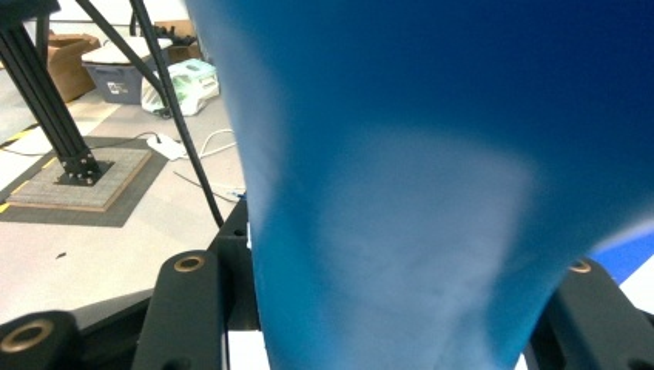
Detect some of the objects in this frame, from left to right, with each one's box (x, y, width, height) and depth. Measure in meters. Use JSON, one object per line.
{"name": "gray carpet mat", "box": [0, 137, 168, 91], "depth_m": 1.347}
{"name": "gray carpet mat", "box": [6, 148, 145, 63], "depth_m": 1.435}
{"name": "gray plastic bin", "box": [82, 37, 88, 68], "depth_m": 2.029}
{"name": "white plastic bag", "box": [140, 59, 79, 57], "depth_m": 1.971}
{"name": "white power strip", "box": [147, 134, 40, 26], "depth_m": 1.679}
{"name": "brown cardboard box", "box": [154, 20, 48, 43], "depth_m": 2.360}

